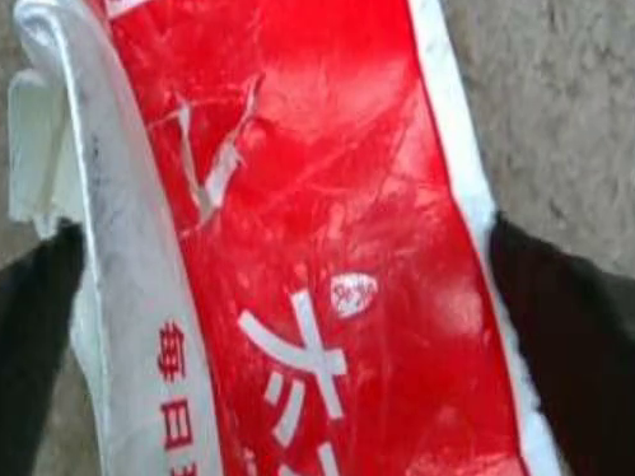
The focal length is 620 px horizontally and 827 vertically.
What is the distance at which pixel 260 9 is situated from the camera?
0.152m

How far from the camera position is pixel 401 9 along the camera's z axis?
0.163 meters

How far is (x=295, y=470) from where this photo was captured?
4.96 inches

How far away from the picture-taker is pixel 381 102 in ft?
0.524

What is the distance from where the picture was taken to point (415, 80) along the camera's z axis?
0.162 m

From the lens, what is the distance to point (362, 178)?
0.155 metres

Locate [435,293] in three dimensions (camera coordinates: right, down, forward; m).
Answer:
(0.027, 0.010, 0.151)

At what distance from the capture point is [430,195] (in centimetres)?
15.7

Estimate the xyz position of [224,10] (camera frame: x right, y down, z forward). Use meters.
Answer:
(-0.023, -0.041, 0.150)

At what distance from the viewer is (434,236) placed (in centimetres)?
15.5

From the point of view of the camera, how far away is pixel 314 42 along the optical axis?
0.157 metres
